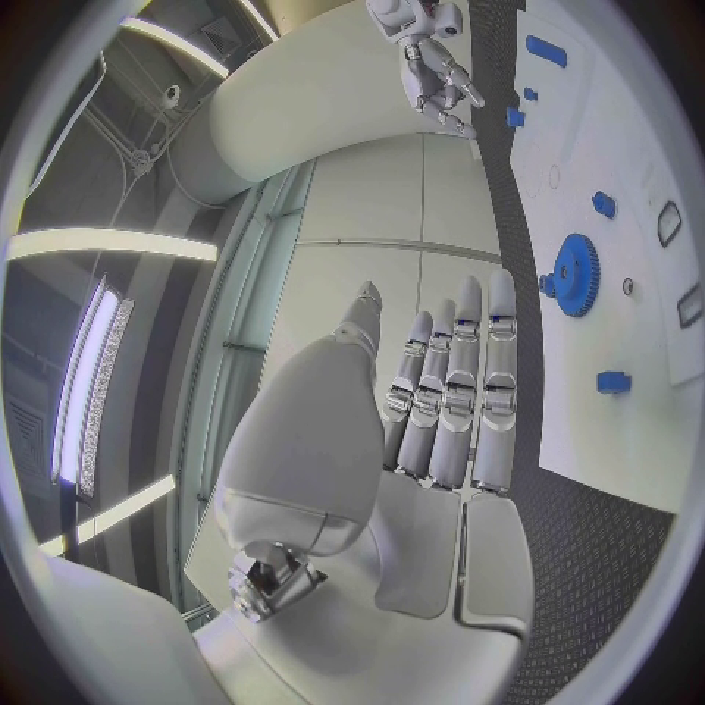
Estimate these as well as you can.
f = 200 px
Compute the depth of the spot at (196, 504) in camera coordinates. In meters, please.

1.24 meters

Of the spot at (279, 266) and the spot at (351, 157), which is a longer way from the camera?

the spot at (279, 266)

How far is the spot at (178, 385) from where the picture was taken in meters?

1.17 meters

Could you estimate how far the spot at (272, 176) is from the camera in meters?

1.66 meters

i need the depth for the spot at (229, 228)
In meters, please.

1.41 meters

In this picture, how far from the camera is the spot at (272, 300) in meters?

1.53 meters

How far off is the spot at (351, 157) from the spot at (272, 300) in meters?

1.11 meters

